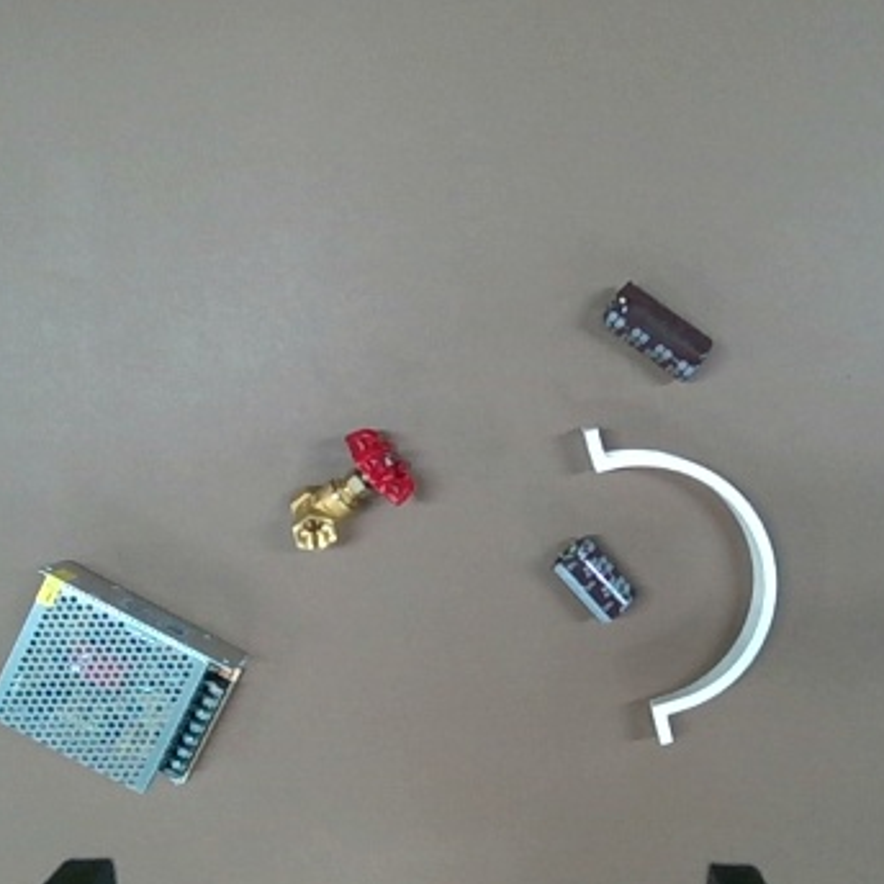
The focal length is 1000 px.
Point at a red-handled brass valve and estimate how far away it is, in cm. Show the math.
Location: (381, 474)
Edge pixels: (294, 516), (396, 456)
Apparent size = √((396 - 294)² + (516 - 456)²) = 118 px
Actual size ≈ 7.3 cm
Depth = focal length · actual size / apparent size = 1000 · 7.3 / 118 = 61.9 cm
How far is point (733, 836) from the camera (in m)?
0.64
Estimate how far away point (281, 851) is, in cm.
65.2
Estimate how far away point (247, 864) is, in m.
0.65
